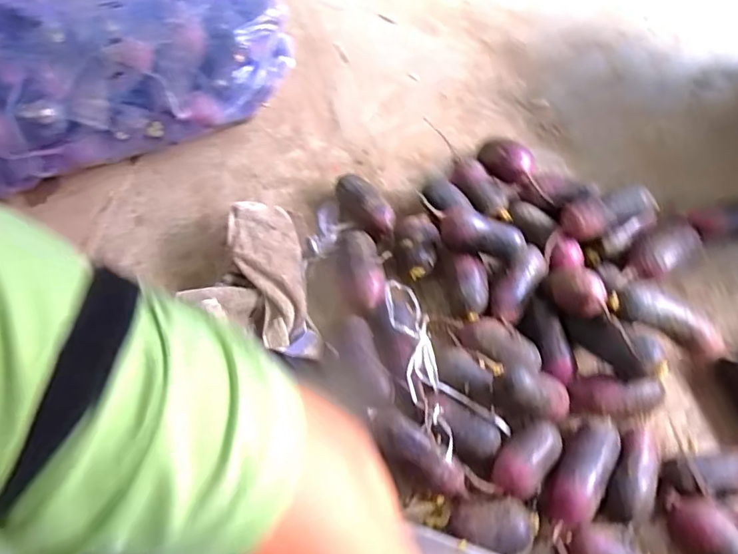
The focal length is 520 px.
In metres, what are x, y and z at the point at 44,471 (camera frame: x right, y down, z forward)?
(-0.085, 0.051, 0.137)

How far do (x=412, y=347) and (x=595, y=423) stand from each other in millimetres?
250

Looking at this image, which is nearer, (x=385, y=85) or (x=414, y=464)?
(x=414, y=464)

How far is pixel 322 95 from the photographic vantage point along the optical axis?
100.2cm

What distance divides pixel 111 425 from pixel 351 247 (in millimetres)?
656

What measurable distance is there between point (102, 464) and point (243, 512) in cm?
4.8

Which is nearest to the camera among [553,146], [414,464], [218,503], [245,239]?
[218,503]

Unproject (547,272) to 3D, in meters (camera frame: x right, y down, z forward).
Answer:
(0.260, -0.006, 0.760)

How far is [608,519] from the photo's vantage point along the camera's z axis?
0.64 metres

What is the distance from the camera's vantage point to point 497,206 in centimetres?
83.5

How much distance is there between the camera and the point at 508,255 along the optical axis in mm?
740

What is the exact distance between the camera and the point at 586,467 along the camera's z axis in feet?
2.08

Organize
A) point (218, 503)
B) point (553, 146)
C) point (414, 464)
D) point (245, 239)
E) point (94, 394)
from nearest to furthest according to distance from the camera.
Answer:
point (94, 394)
point (218, 503)
point (414, 464)
point (245, 239)
point (553, 146)

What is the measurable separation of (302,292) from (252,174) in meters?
0.28

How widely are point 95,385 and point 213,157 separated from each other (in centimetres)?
85.9

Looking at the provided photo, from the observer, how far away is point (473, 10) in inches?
45.24

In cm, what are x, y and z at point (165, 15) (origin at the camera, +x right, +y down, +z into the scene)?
(-32.5, -41.7, 83.4)

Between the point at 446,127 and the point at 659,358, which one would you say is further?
the point at 446,127

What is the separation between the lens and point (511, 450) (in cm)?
64.4

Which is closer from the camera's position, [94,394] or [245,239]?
[94,394]

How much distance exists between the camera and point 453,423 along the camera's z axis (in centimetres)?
66.3

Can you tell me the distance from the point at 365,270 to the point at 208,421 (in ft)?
2.00

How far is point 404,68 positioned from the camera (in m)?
1.06
